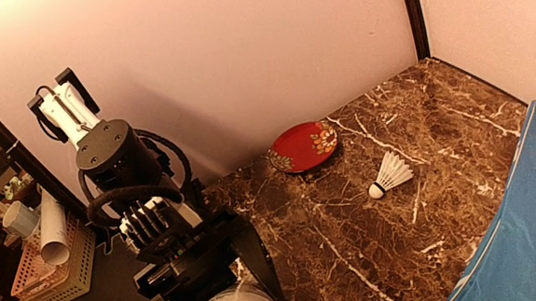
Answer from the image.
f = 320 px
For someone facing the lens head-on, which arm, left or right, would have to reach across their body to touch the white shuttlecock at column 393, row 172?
Right.
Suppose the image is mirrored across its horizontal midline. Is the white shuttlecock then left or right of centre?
Right.
